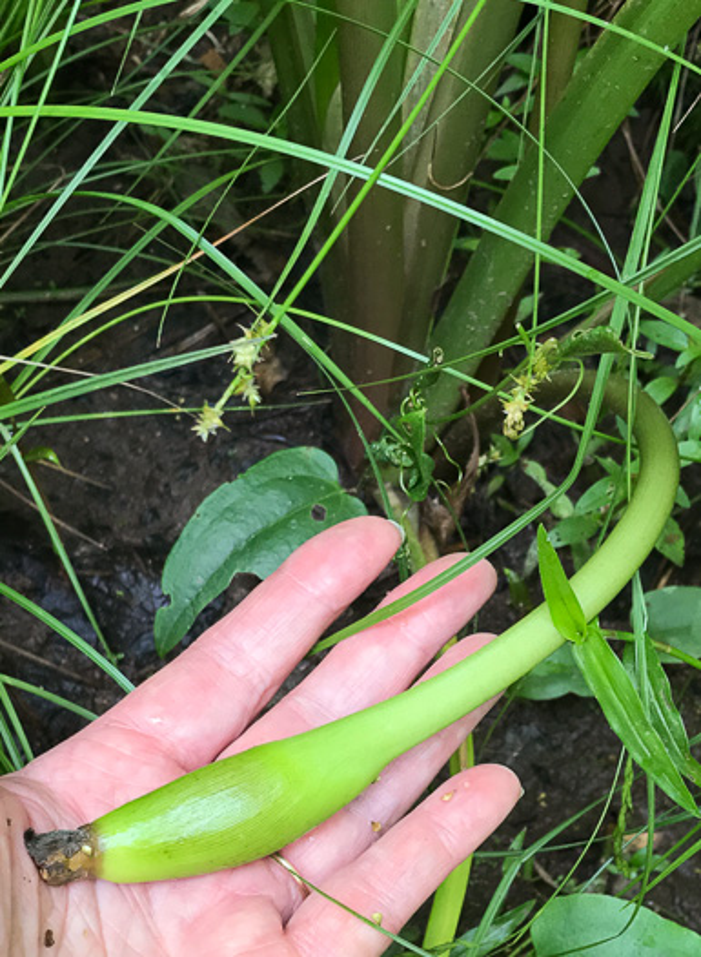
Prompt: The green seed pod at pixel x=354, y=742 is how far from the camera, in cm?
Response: Roughly 34.2 cm from the viewpoint.

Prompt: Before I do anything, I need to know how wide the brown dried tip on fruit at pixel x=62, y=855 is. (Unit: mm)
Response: I'd put it at 12 mm.

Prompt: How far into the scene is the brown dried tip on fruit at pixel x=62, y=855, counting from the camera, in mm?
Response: The brown dried tip on fruit at pixel x=62, y=855 sits about 333 mm away.

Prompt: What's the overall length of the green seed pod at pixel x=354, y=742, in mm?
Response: 169 mm or so.

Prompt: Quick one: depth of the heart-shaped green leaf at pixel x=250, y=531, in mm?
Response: That's 400 mm.

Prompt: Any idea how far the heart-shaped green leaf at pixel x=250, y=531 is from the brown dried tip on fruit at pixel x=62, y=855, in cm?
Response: Looks like 10.4 cm.

